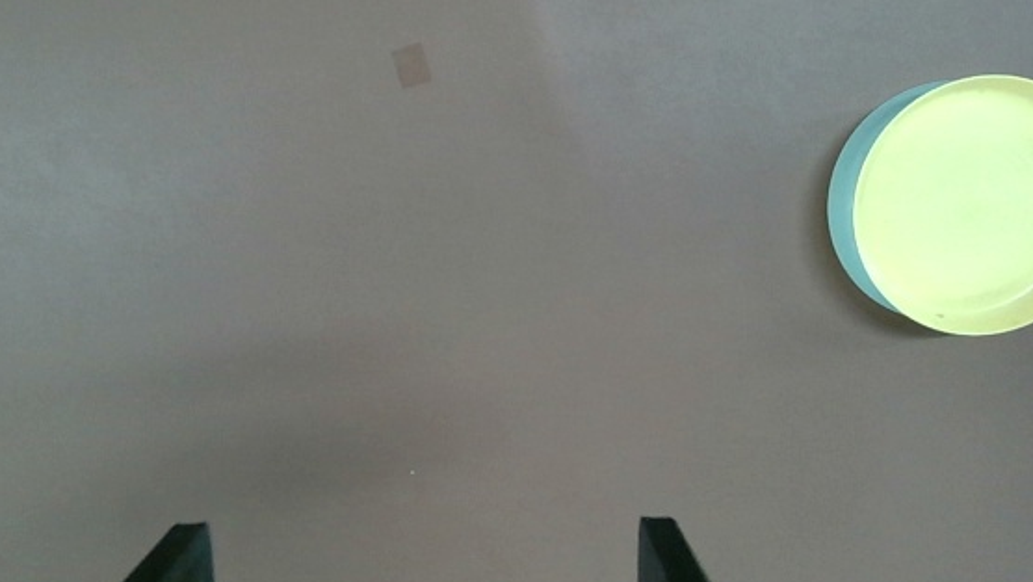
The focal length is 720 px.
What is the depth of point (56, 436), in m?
0.585
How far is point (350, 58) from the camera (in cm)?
54.4
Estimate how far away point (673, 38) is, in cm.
53.5
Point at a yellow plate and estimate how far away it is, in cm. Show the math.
Pixel: (957, 207)
Opposite edges: (957, 80), (957, 333)
Size in the image = 333 - 80 = 253 px
Real size ≈ 18.6 cm
Depth = focal length · real size / size in the image = 720 · 18.6 / 253 = 52.9 cm
